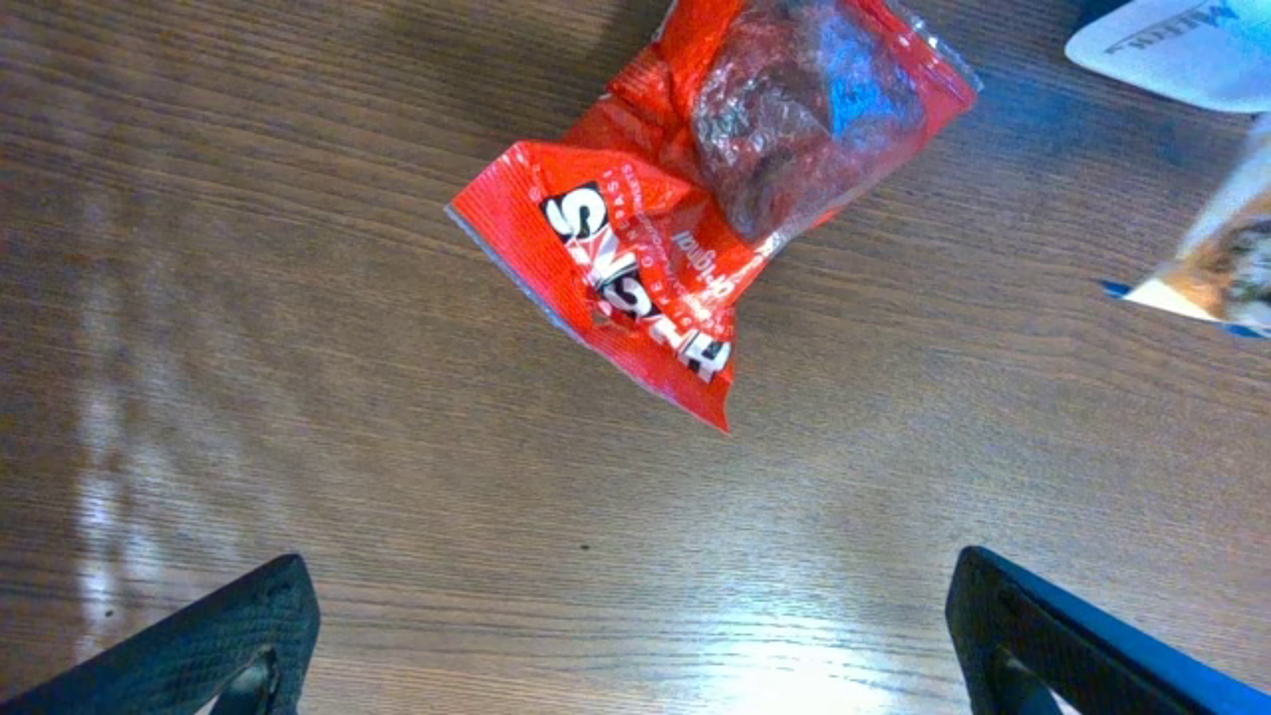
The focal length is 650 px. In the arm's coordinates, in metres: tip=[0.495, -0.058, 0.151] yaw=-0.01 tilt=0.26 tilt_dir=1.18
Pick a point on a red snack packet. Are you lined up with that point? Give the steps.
Red snack packet: pixel (783, 96)
Spot straight below the gripper: (594, 358)
Error right in the picture ≈ 0.055 m
Error up in the picture ≈ 0.090 m
Picture right, in the arm's axes = (cos(yaw), sin(yaw)) = (cos(-0.01), sin(-0.01)) = (1.000, -0.010)
Picture up, in the arm's axes = (-sin(yaw), cos(yaw)) = (0.010, 1.000)
Move = error right * picture right + error up * picture up = 0.055 * (1.000, -0.010) + 0.090 * (0.010, 1.000) = (0.056, 0.089) m
Target = tip + move = (0.495, -0.058) + (0.056, 0.089) = (0.551, 0.031) m
Distance to move = sqrt(0.056^2 + 0.089^2) = 0.105 m
Lined up (within 0.02 m)? 0.105 >= 0.02, so no
